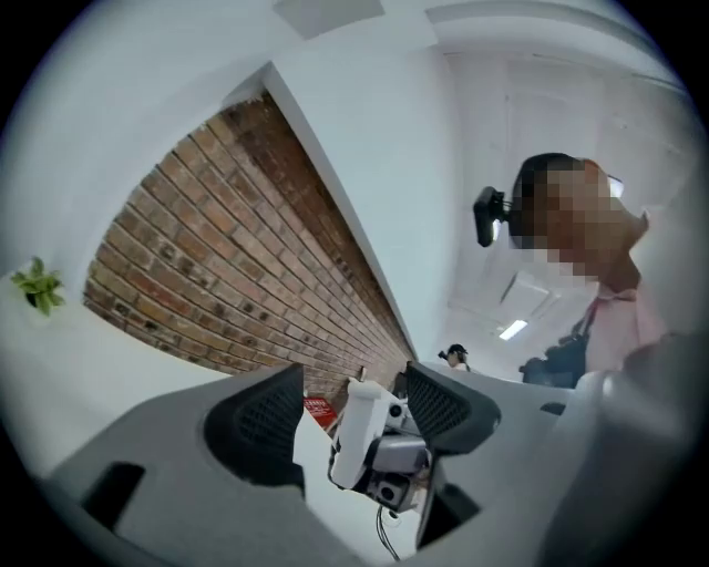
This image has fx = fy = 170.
- Compared with the spot at <503, 363>, is the spot at <330, 278> closer to the camera?
- Yes.
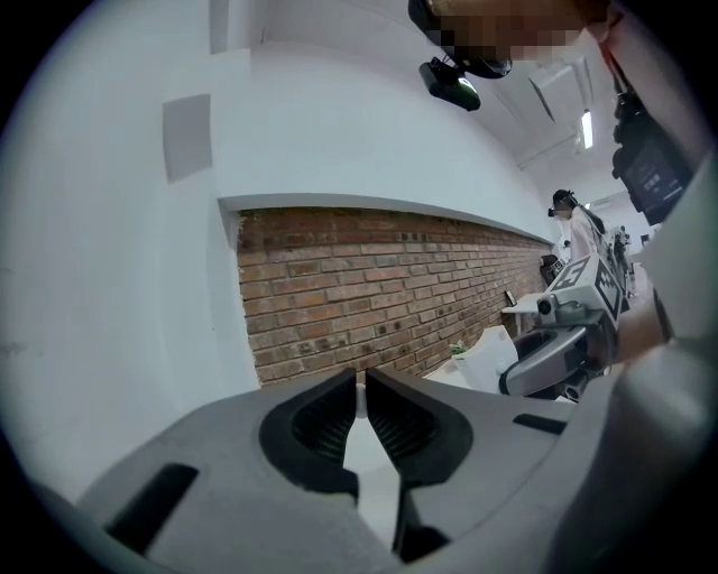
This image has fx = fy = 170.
- Compared with the spot at <346, 167>, is the spot at <513, 336> closer to the camera?
- No.
